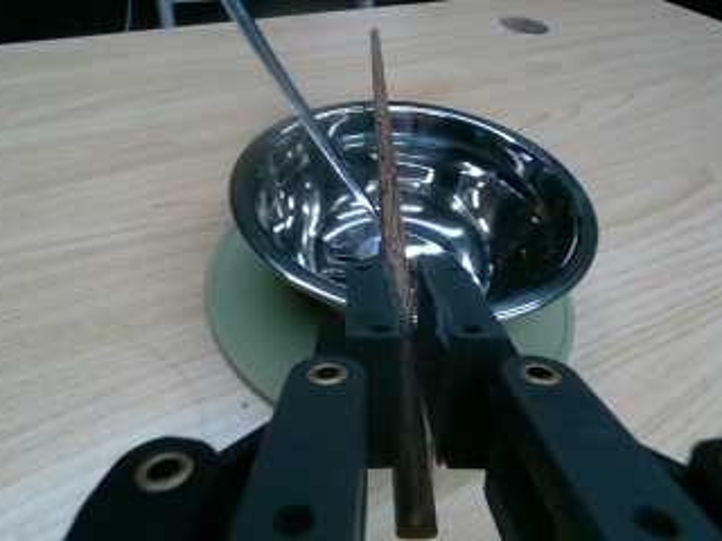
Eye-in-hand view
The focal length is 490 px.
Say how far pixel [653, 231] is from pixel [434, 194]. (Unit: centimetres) ~12.9 centimeters
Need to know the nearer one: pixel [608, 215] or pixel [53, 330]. Pixel [53, 330]
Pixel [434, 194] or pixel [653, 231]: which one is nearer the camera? Pixel [434, 194]
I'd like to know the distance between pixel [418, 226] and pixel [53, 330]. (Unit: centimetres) ~15.7 centimeters
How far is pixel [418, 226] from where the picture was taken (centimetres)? ~22.6 centimeters
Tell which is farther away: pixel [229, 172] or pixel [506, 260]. Pixel [229, 172]
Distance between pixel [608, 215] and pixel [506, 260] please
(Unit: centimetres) ~10.4 centimeters
